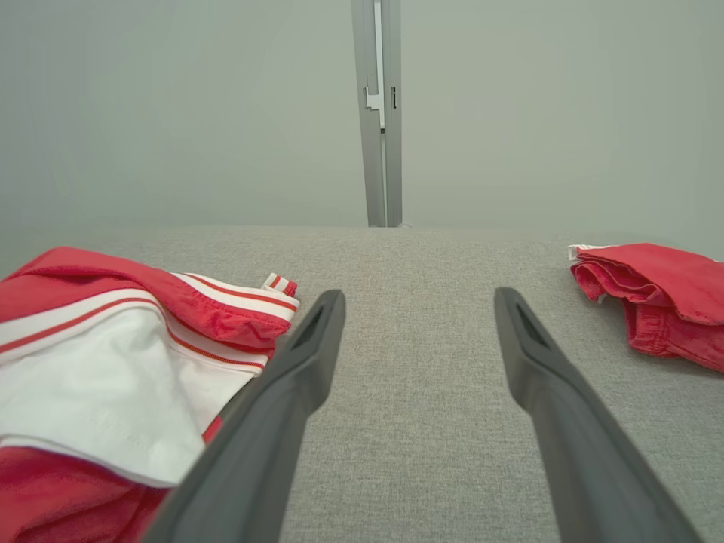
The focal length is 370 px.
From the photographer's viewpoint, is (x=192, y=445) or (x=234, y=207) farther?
(x=234, y=207)

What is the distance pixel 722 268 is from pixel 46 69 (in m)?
1.068

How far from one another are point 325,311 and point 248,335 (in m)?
0.161

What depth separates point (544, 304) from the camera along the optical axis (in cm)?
30.4

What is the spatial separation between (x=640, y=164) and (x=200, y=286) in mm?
752

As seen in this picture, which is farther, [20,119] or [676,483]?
[20,119]

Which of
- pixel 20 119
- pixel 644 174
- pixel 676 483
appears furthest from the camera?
pixel 20 119

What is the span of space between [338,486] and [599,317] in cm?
23.5

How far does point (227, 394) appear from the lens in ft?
0.774

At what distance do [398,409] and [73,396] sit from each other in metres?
0.160

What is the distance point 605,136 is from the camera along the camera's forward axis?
0.619m

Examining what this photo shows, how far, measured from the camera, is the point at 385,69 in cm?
64.5

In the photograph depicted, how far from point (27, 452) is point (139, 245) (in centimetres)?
36.7

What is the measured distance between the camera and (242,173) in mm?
783

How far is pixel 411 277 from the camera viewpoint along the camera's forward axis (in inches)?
13.90

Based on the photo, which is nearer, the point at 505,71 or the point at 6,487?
the point at 6,487

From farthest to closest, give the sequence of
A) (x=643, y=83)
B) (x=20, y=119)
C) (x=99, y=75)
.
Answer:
(x=20, y=119) > (x=99, y=75) > (x=643, y=83)

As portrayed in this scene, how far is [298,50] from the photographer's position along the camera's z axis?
64.9 cm

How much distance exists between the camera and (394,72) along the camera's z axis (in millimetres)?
645

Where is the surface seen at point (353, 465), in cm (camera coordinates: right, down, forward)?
(-0.4, 10.6, 20.4)

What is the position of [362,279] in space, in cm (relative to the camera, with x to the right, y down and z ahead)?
(0.1, 0.8, 35.6)

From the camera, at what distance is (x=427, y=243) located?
428 mm

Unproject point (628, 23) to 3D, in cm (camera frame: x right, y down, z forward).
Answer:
(42.2, -39.7, 53.2)
